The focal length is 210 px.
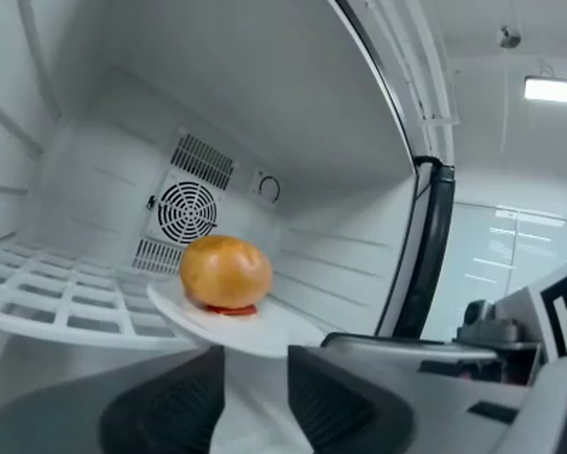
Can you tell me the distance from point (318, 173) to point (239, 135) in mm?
135

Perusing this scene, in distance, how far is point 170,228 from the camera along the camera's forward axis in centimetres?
24.4

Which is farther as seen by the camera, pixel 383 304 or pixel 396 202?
pixel 396 202

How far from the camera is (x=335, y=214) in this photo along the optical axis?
0.33m

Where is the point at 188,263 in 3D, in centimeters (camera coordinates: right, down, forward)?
(-6.2, 2.4, 13.0)

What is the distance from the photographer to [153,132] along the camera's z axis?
0.715 ft

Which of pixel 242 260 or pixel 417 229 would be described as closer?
pixel 242 260

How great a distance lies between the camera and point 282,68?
171 millimetres

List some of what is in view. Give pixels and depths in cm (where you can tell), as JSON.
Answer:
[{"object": "round fan grille", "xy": [185, 211], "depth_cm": 25.6}, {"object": "white wire shelf", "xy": [20, 293]}]

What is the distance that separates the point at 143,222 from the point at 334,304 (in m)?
0.27

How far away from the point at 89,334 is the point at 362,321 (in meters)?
0.27

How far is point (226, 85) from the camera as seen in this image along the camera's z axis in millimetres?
204

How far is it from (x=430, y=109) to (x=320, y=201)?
84.48 inches

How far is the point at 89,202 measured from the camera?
0.18m

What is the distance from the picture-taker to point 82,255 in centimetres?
17.3

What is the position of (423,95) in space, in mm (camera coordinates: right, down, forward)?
(1240, -1158, 1579)

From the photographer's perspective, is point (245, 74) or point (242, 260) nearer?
point (242, 260)

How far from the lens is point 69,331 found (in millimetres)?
59
